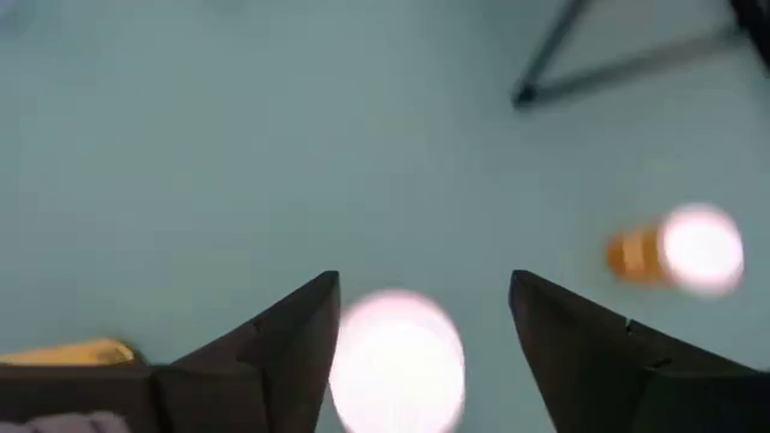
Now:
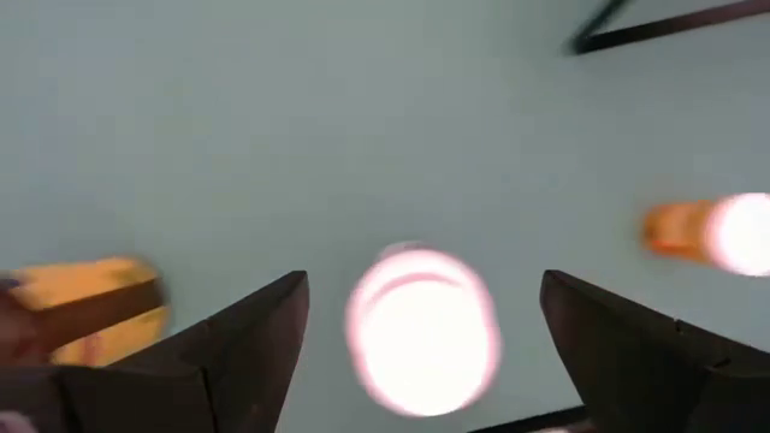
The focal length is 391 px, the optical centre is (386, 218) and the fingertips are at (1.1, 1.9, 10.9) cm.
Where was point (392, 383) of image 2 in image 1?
[367, 422]
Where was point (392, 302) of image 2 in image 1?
[368, 342]
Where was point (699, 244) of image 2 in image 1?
[657, 263]
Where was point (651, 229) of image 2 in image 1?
[616, 255]
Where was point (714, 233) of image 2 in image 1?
[666, 249]
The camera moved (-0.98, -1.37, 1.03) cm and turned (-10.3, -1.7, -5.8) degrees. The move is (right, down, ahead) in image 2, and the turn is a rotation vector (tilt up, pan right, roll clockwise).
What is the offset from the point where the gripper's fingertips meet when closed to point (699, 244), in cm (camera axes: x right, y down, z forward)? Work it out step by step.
In image 1: (657, 263)
Lens distortion: small
Corrected for the turn = (657, 263) rotated by (10.3, 1.7, 5.8) degrees = (669, 221)
Disparity in x = 669 - 699 = -30 px
Pixels from centre = 669 - 386 = 283 px
Depth = (focal length × move right - pixels from centre × move ahead) / disparity = (391 × (-0.98) - 283 × 1.03) / (-30) = (-383.18 - 291.49) / (-30) = -674.67 / (-30) = 22.5 cm
Right of the camera ≈ 18.3 cm
Down from the camera ≈ 1.5 cm
From the fingertips = (right, down, depth) - fingertips = (18.3, 1.5, 22.5) - (1.1, 1.9, 10.9) = (17.2, -0.4, 11.6) cm
Between the fingers? no
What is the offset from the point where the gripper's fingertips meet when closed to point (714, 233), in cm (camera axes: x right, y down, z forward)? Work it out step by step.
In image 1: (666, 249)
Lens distortion: small
Corrected for the turn = (666, 249) rotated by (10.3, 1.7, 5.8) degrees = (681, 208)
Disparity in x = 681 - 714 = -33 px
Pixels from centre = 681 - 386 = 295 px
Depth = (focal length × move right - pixels from centre × move ahead) / disparity = (391 × (-0.98) - 295 × 1.03) / (-33) = (-383.18 - 303.85) / (-33) = -687.03 / (-33) = 20.8 cm
Right of the camera ≈ 17.7 cm
Down from the camera ≈ 0.8 cm
From the fingertips = (right, down, depth) - fingertips = (17.7, 0.8, 20.8) - (1.1, 1.9, 10.9) = (16.6, -1.1, 9.9) cm
Between the fingers? no
